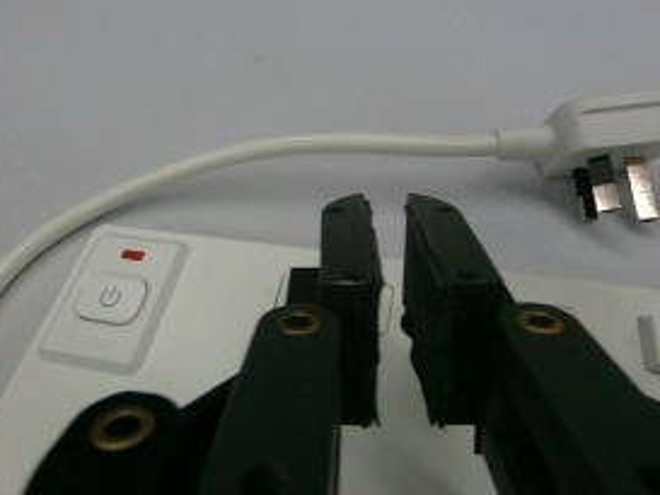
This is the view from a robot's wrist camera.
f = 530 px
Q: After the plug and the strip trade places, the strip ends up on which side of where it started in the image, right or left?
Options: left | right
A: right
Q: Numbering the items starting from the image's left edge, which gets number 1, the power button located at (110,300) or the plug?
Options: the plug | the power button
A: the power button
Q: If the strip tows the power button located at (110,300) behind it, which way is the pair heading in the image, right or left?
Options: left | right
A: right
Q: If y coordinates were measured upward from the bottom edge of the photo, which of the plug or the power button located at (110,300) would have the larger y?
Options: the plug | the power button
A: the plug
